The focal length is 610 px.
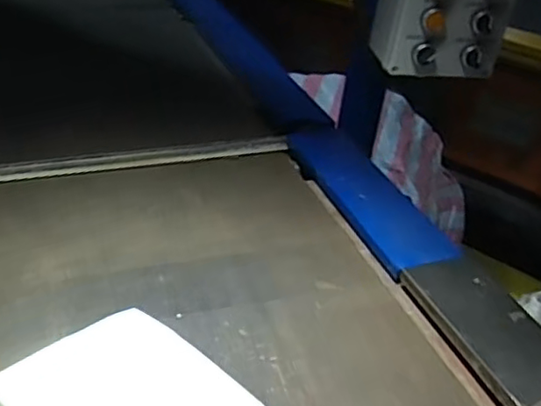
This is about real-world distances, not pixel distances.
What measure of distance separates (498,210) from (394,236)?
1.226 meters

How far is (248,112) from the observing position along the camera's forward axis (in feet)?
3.965

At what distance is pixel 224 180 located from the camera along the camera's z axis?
1.051 m

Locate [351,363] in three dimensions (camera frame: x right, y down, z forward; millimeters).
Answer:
(92, 185, 722)

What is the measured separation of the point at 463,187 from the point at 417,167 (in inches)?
11.48

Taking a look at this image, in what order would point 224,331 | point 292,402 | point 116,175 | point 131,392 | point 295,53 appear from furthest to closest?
1. point 295,53
2. point 116,175
3. point 224,331
4. point 292,402
5. point 131,392

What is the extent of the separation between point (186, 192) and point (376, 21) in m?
0.394

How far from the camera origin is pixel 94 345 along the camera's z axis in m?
0.593

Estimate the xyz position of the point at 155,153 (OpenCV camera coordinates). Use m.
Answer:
(-0.209, -0.091, 1.093)

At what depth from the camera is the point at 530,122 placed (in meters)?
2.043

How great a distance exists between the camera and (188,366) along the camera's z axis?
58.3 cm

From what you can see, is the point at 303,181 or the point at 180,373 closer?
the point at 180,373

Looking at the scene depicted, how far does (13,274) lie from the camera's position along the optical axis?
0.779 meters

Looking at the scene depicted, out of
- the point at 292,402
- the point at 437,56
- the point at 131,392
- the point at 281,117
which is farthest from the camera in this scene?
the point at 281,117

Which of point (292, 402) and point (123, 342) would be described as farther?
point (292, 402)

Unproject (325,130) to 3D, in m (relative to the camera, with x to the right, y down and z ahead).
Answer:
(0.103, -0.139, 1.182)

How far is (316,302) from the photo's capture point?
80.9 cm

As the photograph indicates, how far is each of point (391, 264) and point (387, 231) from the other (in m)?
0.063

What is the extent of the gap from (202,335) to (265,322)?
0.267 ft

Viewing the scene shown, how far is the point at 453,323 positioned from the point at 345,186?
0.313 meters

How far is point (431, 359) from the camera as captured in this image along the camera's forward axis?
75.2 centimetres

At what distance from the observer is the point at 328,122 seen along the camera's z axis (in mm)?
1209

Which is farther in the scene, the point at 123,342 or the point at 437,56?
the point at 437,56
